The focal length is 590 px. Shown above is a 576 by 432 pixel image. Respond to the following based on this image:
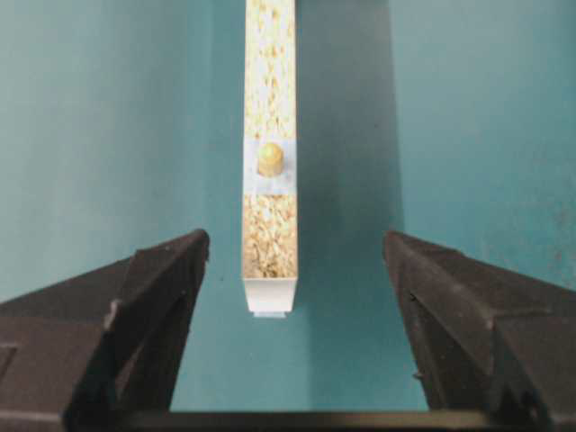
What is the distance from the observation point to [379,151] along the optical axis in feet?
0.795

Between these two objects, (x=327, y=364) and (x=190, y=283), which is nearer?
(x=190, y=283)

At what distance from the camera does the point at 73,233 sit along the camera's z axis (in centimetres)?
22.8

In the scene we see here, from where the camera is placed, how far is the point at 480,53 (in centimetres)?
25.4

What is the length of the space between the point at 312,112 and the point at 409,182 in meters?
0.051

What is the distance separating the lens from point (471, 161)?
24.1cm

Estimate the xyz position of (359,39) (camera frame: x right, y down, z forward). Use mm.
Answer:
(33, -81, 256)

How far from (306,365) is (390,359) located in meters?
0.031

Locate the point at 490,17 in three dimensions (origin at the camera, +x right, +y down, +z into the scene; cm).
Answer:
(9.1, -9.1, 25.9)

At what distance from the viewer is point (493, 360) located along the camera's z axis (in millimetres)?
92

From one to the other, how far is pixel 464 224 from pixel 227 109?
10.8 centimetres

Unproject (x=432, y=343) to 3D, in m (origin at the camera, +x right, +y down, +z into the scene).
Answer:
(0.032, 0.026, 0.126)

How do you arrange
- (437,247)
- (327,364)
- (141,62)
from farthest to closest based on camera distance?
1. (141,62)
2. (327,364)
3. (437,247)

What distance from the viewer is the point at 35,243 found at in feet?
0.744

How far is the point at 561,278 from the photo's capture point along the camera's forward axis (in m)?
0.227

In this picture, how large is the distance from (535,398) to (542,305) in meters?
0.020

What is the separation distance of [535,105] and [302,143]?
0.327ft

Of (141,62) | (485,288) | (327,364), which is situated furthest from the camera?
(141,62)

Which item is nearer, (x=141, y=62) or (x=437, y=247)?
(x=437, y=247)

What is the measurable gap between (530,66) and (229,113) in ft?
0.430

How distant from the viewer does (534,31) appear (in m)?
0.257

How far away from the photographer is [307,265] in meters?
0.228

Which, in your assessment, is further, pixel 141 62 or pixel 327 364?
pixel 141 62
